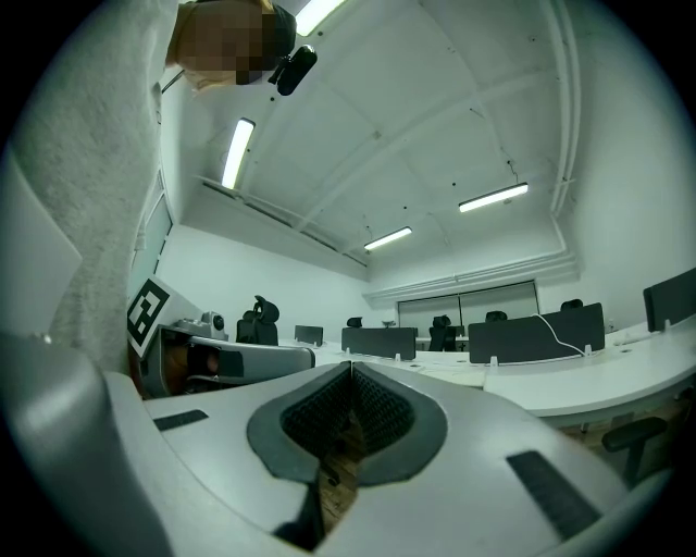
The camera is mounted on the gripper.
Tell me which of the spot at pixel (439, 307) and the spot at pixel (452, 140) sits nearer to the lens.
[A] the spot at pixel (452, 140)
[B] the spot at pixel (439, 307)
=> [A] the spot at pixel (452, 140)
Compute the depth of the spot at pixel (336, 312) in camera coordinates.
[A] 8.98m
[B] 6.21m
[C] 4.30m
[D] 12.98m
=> [C] 4.30m
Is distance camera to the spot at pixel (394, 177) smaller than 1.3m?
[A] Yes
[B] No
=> [B] No
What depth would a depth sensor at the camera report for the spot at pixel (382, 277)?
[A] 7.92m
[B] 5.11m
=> [B] 5.11m
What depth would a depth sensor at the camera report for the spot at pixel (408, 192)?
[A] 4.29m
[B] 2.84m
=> [B] 2.84m
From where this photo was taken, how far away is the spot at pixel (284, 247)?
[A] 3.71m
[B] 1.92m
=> [A] 3.71m
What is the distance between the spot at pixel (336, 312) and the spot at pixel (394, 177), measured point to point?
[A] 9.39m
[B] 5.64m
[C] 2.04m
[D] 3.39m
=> [D] 3.39m
